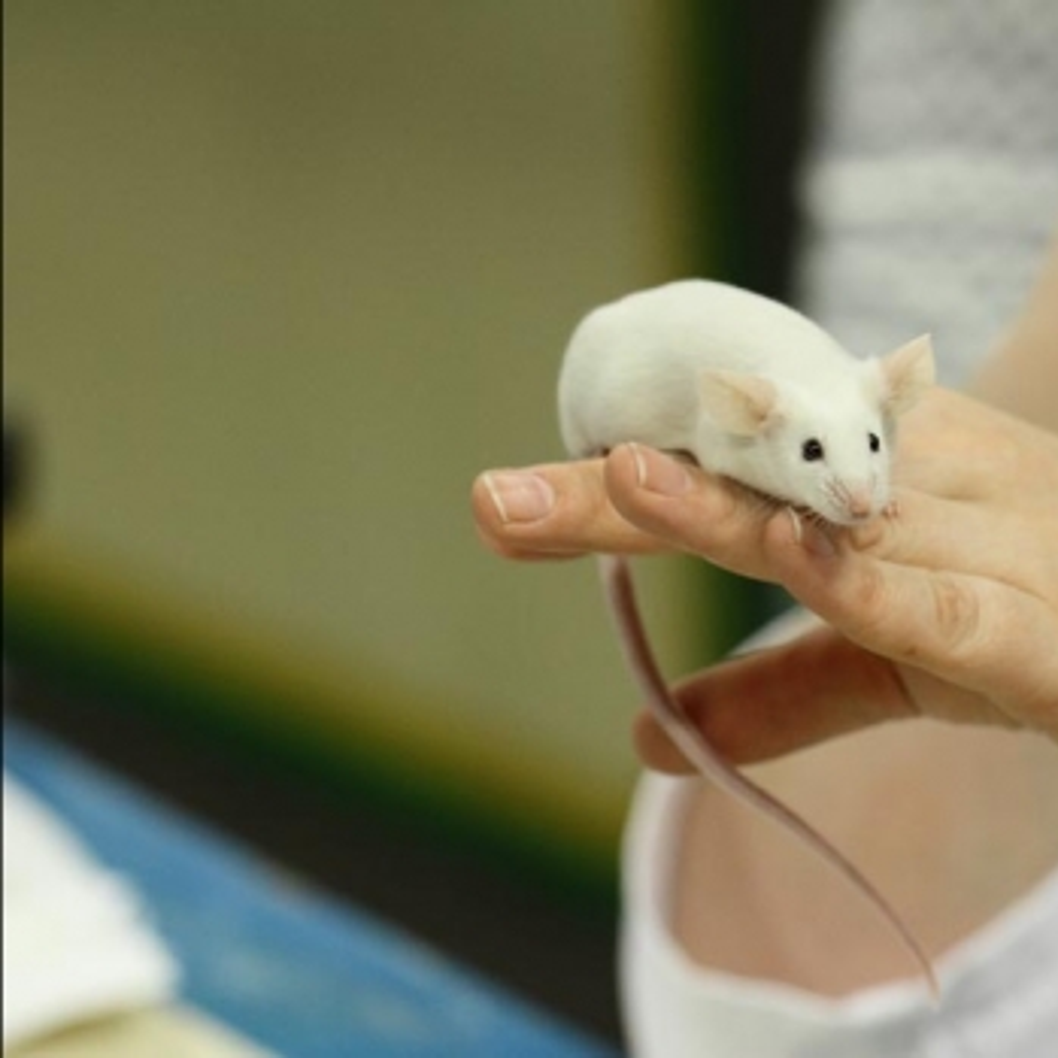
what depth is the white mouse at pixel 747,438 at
~49.6 cm.
